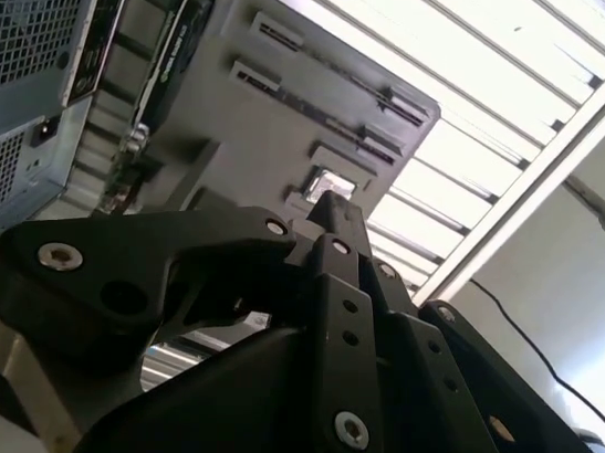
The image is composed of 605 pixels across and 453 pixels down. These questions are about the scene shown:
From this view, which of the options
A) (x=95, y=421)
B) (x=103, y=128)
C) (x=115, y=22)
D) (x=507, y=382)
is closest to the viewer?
(x=95, y=421)

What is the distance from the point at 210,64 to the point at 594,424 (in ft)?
7.326

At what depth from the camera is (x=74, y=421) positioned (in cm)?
6.1

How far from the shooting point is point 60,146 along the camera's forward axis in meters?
0.366

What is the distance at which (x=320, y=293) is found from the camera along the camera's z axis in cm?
9.2

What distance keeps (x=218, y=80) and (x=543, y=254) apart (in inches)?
50.88

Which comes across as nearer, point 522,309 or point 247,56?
point 247,56

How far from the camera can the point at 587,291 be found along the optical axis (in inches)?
54.57

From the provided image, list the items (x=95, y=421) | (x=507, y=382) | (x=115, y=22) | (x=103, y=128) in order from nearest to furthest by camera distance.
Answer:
(x=95, y=421) → (x=507, y=382) → (x=115, y=22) → (x=103, y=128)

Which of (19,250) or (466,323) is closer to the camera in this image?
(19,250)

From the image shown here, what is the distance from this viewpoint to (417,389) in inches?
3.06

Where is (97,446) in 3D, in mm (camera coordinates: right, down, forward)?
(-24, 26, 53)

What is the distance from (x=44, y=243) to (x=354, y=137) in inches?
11.83

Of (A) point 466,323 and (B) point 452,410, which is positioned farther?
(A) point 466,323

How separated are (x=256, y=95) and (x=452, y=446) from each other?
312mm

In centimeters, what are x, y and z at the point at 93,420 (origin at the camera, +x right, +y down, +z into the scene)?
(-2.9, 2.7, 6.2)

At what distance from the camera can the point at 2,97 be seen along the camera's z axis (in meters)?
0.230

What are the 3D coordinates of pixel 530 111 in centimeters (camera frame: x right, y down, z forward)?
(18.4, -9.4, 34.4)

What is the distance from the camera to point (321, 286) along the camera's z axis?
0.094 meters

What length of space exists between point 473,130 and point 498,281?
3.823 ft

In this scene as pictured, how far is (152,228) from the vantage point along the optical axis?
89 millimetres

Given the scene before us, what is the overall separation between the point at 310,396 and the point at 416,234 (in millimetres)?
360

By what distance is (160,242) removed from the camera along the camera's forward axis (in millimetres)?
87
